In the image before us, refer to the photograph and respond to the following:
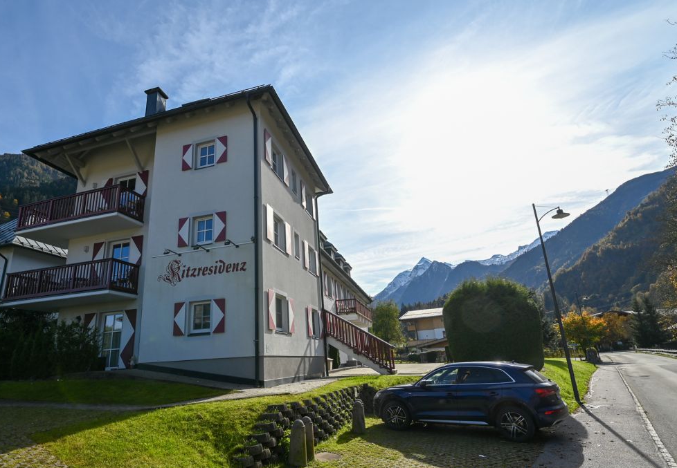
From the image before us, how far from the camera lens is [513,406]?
9749 mm

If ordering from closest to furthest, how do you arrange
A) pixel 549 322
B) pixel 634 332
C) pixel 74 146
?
pixel 74 146
pixel 549 322
pixel 634 332

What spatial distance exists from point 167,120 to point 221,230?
19.4 ft

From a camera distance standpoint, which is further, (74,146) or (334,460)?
(74,146)

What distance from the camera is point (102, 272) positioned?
14.9 m

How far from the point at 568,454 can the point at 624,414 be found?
6336mm

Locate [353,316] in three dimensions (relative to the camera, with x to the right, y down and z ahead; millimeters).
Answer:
(1134, 7148, 35363)

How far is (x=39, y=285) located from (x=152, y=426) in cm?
1185

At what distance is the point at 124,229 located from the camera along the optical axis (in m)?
16.9

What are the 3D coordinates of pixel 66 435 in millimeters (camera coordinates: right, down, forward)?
(-4687, 3464, 6592)

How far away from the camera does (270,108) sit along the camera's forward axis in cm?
1728

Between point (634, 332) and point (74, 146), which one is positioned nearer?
point (74, 146)

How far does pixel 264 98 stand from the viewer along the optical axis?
16415 mm

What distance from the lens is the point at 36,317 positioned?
1571 cm

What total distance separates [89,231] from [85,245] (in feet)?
2.95

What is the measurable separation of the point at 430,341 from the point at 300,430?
2705 inches

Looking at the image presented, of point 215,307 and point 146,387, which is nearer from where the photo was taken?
point 146,387

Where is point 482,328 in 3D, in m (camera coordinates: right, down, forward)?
(7.00, 4.72, 20.73)

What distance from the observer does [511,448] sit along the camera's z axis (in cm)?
918

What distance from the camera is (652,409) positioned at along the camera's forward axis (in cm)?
1434

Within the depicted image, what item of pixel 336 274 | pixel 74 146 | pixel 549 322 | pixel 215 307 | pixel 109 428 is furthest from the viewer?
pixel 549 322

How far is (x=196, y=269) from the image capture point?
14912 millimetres

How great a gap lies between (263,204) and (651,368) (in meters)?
33.3
